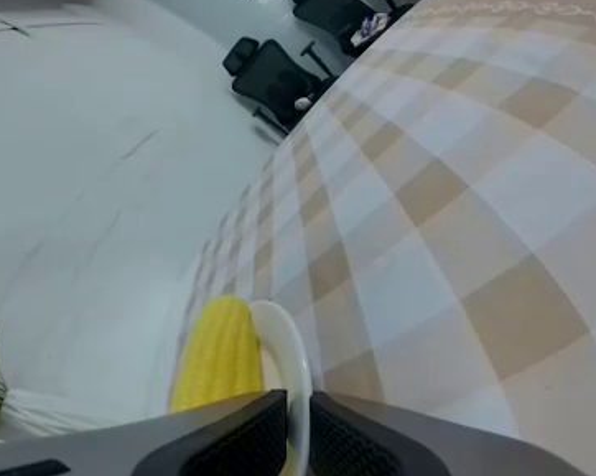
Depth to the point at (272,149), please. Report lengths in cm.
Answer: I'd estimate 177.0 cm.
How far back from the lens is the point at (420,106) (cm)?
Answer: 14.8 cm or so.
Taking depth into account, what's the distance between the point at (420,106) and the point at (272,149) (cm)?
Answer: About 173.4 cm apart.
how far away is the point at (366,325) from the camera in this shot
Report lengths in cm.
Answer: Somewhere near 10.1 cm.
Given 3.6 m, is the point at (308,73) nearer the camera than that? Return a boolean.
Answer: True
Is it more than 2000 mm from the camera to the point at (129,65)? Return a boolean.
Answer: False
